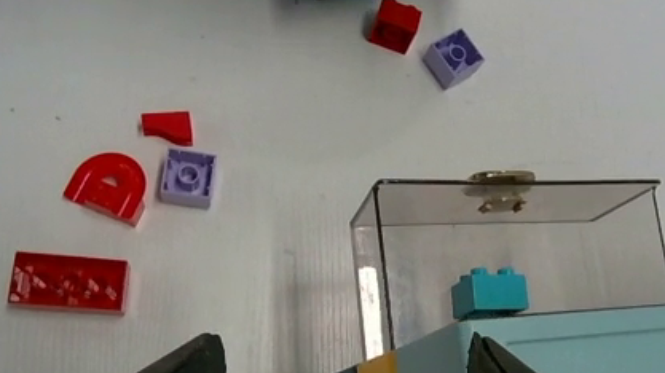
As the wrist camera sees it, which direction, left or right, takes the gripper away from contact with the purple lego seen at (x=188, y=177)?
Right.
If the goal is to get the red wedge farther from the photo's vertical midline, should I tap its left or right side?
Right.
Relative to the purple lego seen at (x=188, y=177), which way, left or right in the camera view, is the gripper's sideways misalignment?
Right.
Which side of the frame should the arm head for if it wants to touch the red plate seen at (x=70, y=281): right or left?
Left.
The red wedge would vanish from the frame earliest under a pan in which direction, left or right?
Right.
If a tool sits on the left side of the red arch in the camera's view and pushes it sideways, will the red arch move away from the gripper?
No.
